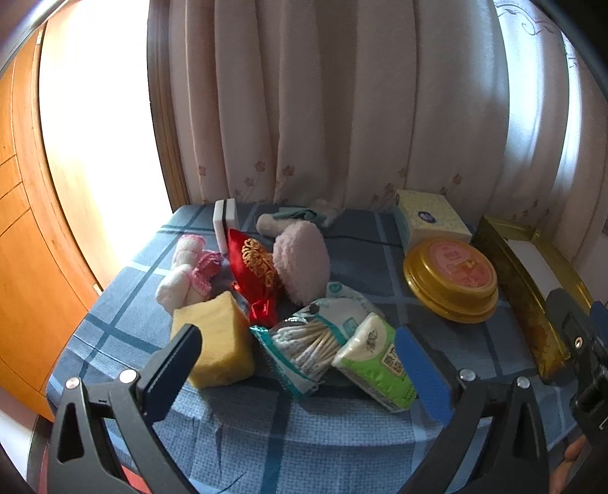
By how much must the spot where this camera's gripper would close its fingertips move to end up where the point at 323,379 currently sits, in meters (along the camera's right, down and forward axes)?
(0.020, 0.059, 0.032)

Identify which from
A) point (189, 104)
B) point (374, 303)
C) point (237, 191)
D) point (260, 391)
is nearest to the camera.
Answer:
point (260, 391)

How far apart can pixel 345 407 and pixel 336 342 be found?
0.053 m

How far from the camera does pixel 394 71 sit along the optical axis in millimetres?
213

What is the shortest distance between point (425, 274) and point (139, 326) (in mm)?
289

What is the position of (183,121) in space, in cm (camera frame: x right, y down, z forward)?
(-20.8, -25.1, 33.3)

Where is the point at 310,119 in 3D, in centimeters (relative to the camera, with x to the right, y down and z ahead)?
(1.8, -19.1, 27.6)

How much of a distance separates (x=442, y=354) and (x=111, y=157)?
86.6 cm

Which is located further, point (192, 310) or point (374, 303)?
point (374, 303)

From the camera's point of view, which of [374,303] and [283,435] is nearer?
[283,435]

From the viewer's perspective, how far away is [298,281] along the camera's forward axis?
0.206m

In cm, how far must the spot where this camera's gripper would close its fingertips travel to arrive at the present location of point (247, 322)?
7.3

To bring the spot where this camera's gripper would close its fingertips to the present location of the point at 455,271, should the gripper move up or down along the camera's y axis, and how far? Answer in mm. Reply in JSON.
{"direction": "up", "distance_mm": 22}

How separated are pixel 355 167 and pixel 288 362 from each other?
0.292m

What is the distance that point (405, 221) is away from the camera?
28.3 cm

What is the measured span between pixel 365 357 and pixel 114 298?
0.917ft

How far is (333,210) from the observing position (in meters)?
0.342

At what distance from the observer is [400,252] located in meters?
0.288

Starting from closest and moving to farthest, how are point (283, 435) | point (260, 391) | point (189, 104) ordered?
point (283, 435)
point (260, 391)
point (189, 104)

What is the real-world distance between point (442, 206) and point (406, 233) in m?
0.091

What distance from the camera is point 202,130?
29.3 centimetres

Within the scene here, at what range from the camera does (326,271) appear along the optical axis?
228mm

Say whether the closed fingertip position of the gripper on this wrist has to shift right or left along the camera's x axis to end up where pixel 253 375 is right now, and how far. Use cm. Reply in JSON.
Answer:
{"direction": "left", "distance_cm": 3.5}

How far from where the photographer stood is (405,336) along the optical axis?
9.2cm

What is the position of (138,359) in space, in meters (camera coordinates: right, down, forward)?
(-0.148, 0.094, 0.164)

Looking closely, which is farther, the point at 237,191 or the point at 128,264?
the point at 237,191

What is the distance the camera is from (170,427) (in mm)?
122
